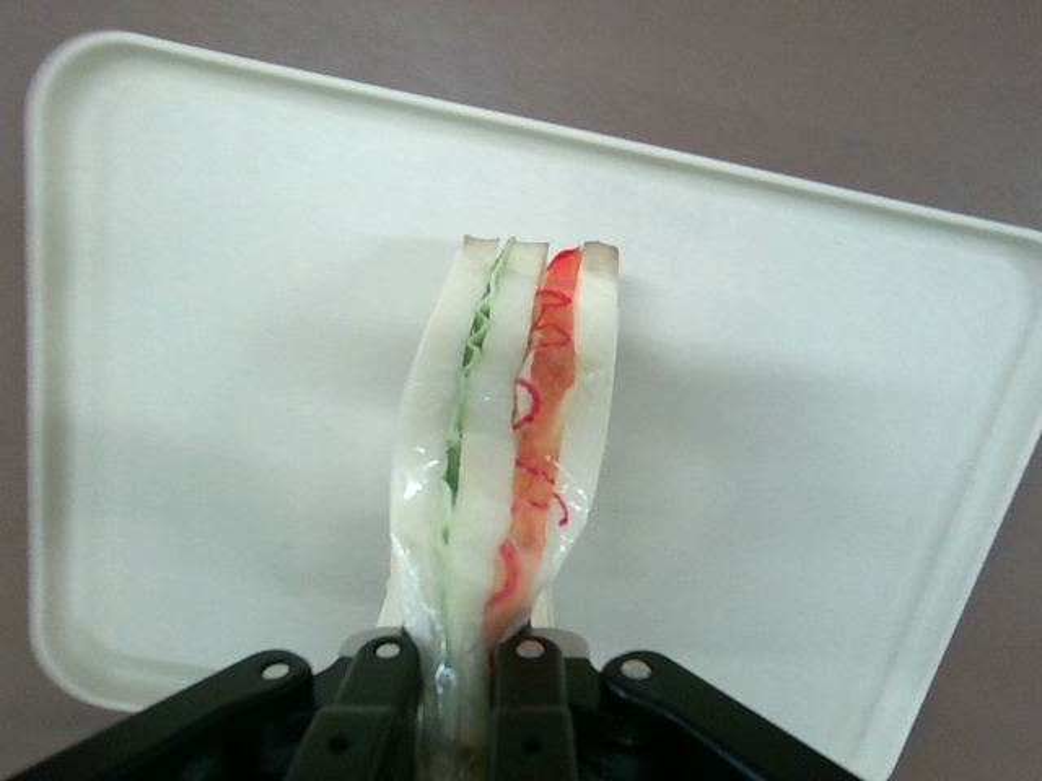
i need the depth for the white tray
25.1 cm or so.

